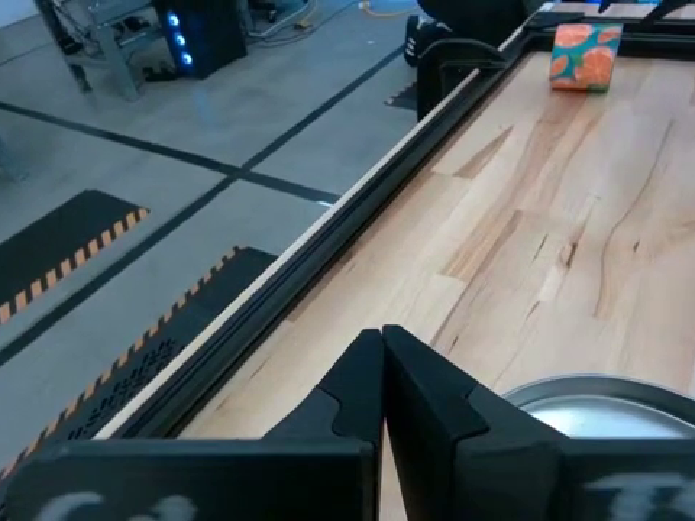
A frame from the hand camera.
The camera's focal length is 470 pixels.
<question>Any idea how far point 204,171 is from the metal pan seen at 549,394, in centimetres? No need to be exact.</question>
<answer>222 cm</answer>
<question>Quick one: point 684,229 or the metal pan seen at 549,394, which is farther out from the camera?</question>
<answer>Point 684,229</answer>
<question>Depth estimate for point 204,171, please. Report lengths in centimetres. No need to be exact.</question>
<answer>225 cm</answer>
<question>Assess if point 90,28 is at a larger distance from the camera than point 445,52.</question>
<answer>Yes</answer>
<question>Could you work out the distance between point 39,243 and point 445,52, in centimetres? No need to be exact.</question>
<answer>205 cm</answer>
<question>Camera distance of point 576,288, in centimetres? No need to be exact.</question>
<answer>31 cm</answer>
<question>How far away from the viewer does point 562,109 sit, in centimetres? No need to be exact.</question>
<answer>48 cm</answer>
